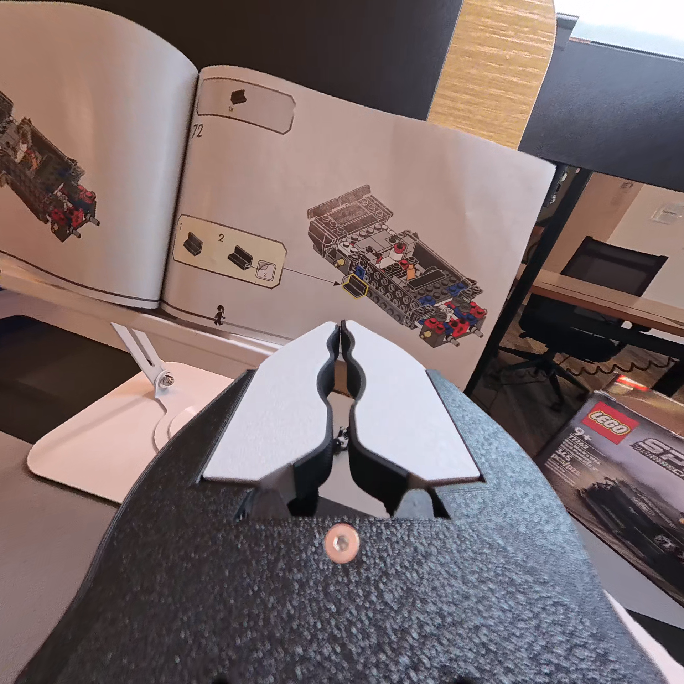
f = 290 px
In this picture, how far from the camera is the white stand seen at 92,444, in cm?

Around 25.4 centimeters

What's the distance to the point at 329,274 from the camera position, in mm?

Around 152 millimeters

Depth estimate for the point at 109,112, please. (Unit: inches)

Around 5.4 inches

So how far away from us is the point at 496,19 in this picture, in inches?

Around 5.4 inches

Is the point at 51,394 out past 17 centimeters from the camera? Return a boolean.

True

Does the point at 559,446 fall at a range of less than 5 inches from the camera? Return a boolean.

False

